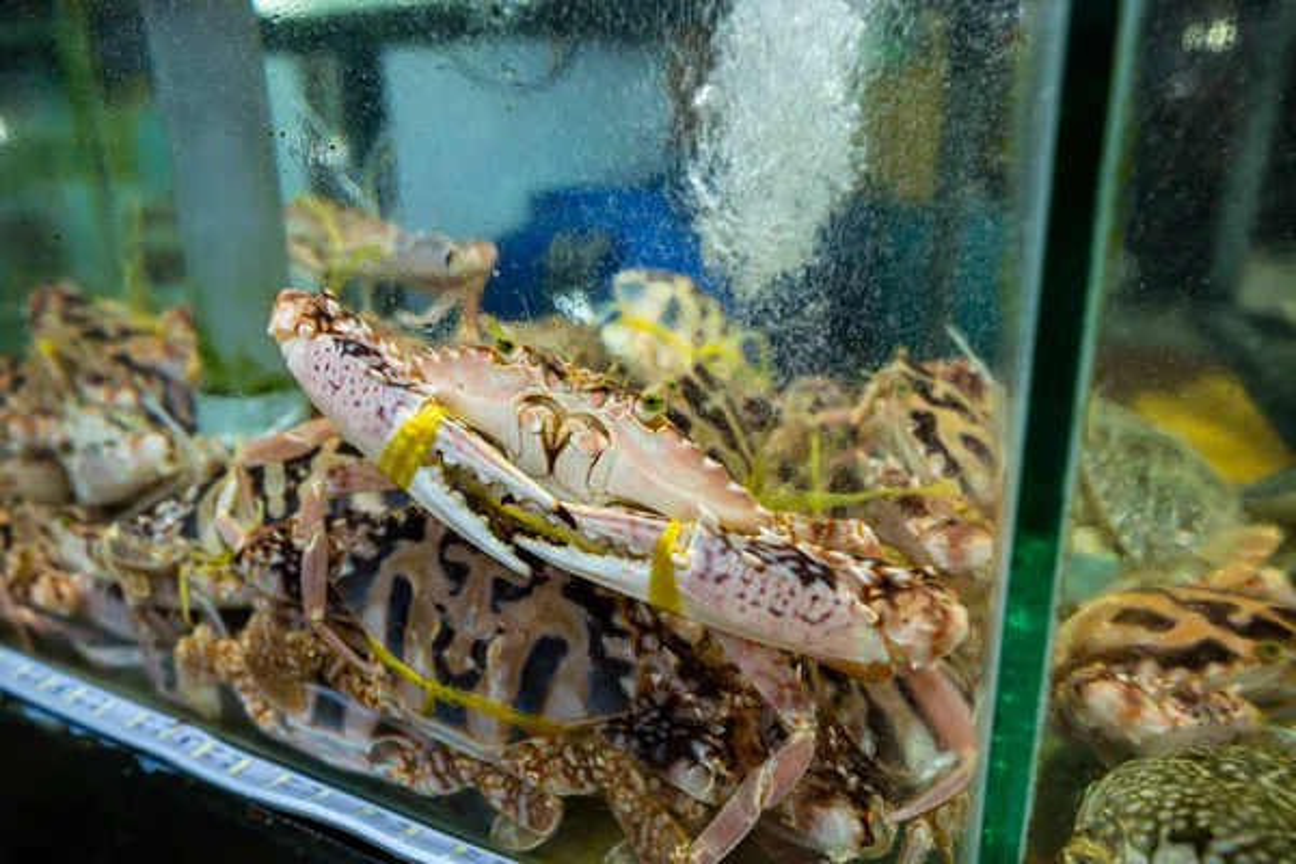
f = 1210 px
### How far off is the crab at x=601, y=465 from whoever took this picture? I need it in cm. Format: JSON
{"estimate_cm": 24.9}

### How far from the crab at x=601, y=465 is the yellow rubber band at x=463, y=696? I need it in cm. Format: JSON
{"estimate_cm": 6.7}

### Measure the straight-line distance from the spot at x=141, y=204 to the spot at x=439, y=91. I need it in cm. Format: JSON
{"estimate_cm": 10.8}

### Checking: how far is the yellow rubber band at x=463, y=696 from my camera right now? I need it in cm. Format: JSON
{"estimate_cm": 27.5}

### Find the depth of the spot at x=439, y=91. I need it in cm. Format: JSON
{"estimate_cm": 25.8}

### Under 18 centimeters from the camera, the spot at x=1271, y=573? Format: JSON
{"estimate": false}

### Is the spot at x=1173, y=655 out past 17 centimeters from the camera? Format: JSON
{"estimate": true}

